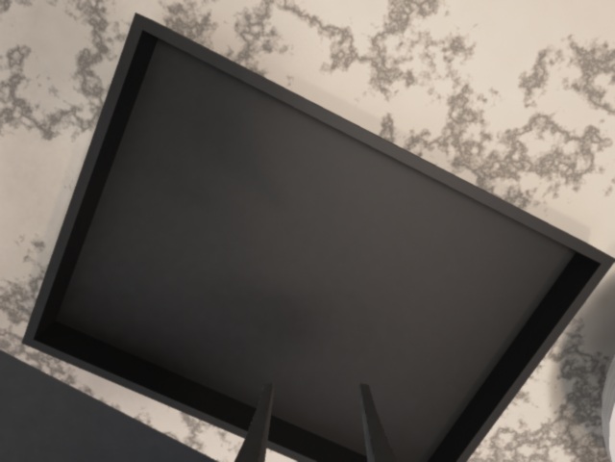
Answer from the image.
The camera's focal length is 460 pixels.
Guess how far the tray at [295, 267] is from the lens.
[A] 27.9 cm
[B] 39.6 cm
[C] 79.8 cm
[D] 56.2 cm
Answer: A
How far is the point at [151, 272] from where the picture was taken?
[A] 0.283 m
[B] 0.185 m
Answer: A
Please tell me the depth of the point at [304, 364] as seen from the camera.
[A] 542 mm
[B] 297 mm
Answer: B
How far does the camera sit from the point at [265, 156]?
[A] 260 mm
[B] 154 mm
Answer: A
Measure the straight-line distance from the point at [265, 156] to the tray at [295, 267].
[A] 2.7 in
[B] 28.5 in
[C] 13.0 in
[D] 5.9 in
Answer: A
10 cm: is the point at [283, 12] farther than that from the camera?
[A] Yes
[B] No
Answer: A
